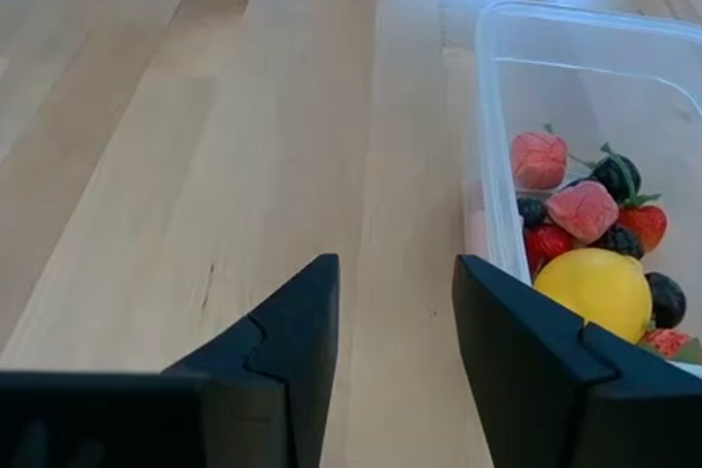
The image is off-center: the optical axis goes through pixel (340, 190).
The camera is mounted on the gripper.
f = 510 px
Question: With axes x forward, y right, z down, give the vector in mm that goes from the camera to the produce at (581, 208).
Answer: (247, 118, 9)

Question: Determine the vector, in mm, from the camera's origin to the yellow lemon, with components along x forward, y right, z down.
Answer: (219, 110, 39)

